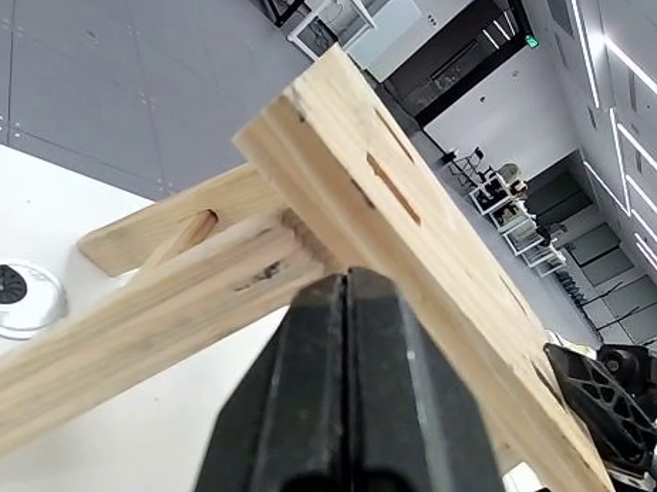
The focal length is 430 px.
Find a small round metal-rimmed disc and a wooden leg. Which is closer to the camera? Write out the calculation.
Small round metal-rimmed disc: pixel (13, 297), depth ~ 30.1 cm
Wooden leg: pixel (206, 293), depth ~ 15.3 cm
Depths: 15.3 < 30.1
Answer: wooden leg
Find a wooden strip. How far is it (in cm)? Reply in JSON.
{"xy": [326, 145], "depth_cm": 10.5}
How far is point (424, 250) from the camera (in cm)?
13.1
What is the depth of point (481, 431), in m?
0.060
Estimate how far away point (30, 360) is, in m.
0.173
